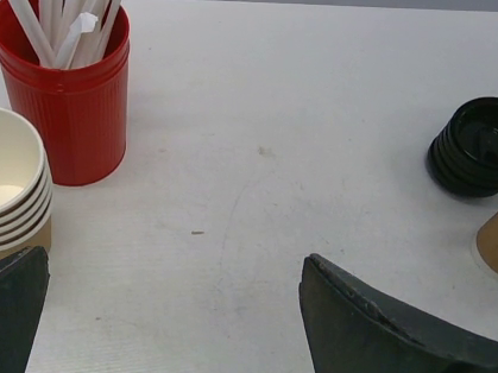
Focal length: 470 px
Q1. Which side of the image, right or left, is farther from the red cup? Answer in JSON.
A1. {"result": "right"}

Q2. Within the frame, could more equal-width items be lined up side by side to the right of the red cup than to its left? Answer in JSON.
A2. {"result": "yes"}

